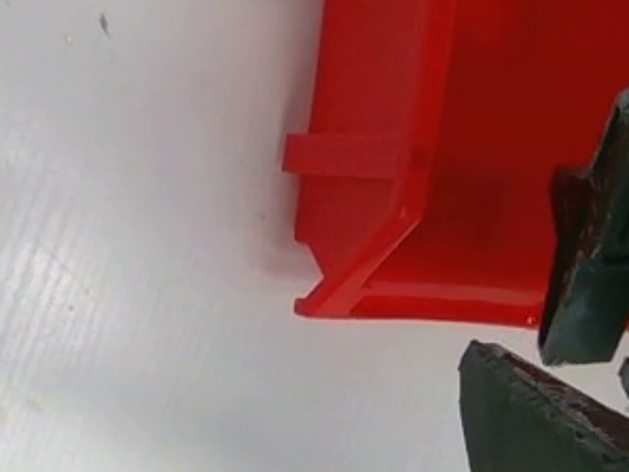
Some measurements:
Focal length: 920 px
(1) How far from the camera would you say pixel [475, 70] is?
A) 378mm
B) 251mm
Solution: A)
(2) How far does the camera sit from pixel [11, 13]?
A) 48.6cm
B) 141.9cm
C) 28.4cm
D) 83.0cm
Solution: C)
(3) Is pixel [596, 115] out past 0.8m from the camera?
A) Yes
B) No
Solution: B)
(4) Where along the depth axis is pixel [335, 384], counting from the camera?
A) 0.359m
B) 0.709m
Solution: A)
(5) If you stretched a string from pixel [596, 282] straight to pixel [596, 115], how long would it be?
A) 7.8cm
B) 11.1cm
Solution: B)
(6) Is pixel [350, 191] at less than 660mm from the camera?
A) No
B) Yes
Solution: B)
